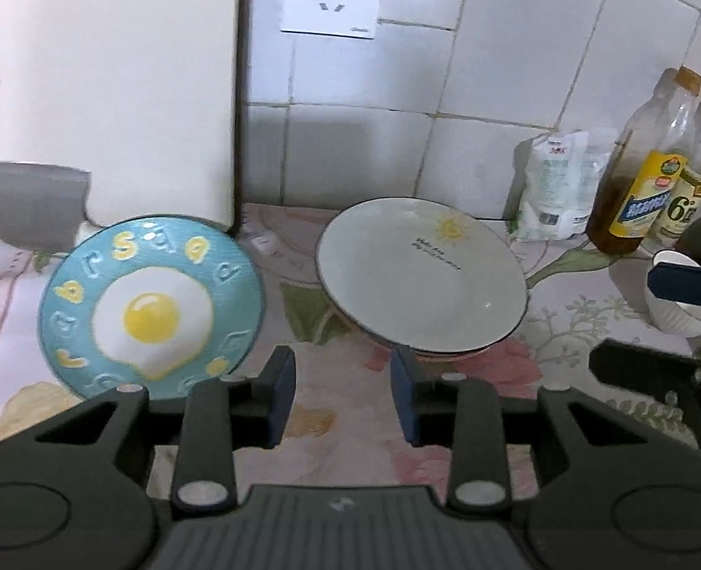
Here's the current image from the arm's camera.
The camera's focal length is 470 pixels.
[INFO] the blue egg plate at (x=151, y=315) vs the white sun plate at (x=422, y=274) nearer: The blue egg plate
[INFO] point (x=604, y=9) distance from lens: 37.5 cm
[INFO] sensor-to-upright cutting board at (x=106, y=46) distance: 32.6 cm
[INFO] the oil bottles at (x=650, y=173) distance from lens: 46.8 cm
